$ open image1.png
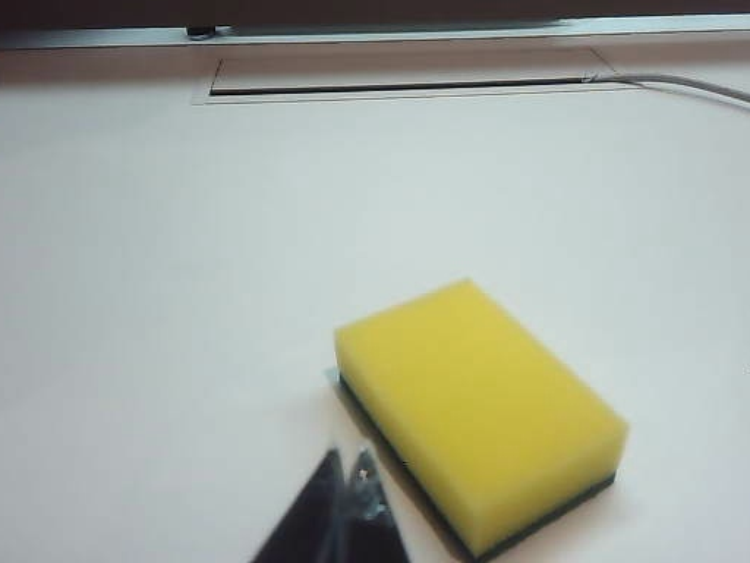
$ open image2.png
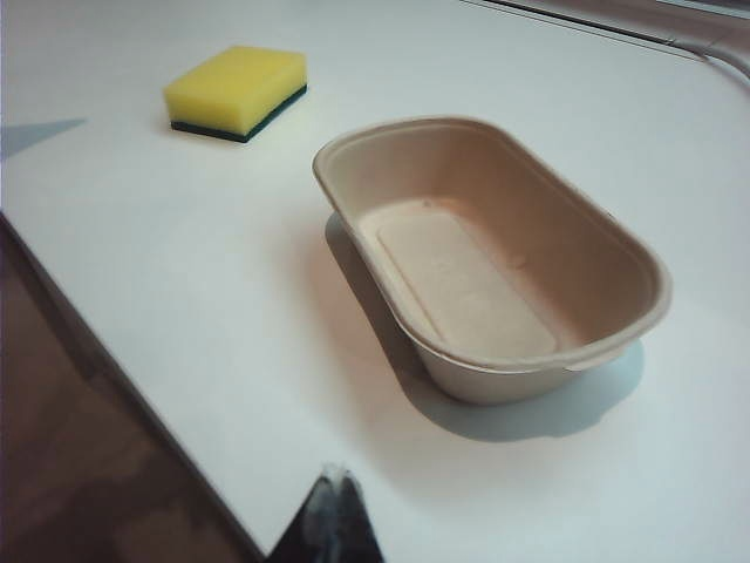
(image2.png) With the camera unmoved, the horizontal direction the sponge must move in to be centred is right.
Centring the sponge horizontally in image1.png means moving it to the left.
